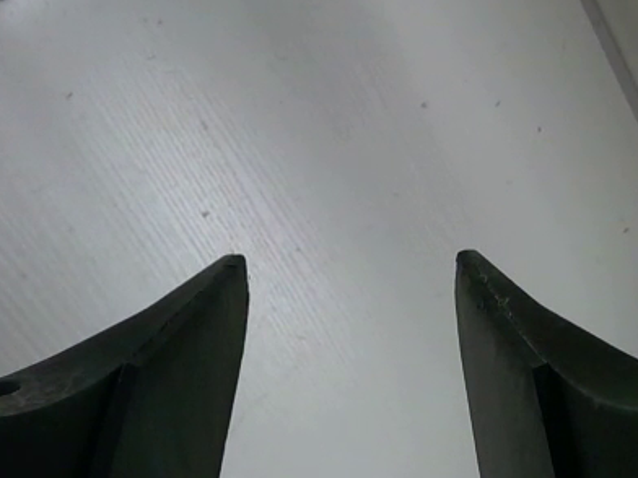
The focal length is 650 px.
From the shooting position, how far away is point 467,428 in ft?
1.352

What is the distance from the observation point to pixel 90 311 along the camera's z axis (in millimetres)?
320

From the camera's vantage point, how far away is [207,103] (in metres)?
0.341

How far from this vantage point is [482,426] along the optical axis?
114 mm

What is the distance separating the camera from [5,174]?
304 mm

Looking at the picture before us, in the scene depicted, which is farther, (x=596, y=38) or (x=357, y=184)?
(x=596, y=38)

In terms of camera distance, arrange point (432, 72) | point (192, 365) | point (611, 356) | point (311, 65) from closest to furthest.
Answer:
point (611, 356), point (192, 365), point (311, 65), point (432, 72)

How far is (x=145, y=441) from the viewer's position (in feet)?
0.288

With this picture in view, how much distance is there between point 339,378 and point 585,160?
242 mm

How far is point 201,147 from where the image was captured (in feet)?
1.116

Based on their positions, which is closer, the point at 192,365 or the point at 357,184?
the point at 192,365

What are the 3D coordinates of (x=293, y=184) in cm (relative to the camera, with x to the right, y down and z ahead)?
(-1.4, -3.1, 36.2)

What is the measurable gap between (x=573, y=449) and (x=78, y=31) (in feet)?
1.030

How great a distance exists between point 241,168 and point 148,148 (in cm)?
4.9

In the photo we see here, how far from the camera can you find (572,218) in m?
0.449

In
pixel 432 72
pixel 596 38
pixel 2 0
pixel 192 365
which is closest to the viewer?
pixel 192 365

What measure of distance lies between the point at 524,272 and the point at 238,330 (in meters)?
0.329

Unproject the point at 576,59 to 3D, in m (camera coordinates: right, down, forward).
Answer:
(0.190, -0.133, 0.452)

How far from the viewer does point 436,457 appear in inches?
15.86

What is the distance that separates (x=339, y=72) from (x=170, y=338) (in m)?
0.298

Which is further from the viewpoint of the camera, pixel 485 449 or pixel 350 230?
pixel 350 230

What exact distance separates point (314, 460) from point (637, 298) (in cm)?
27.9

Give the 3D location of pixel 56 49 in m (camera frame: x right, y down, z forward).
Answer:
(-0.125, -0.091, 0.311)
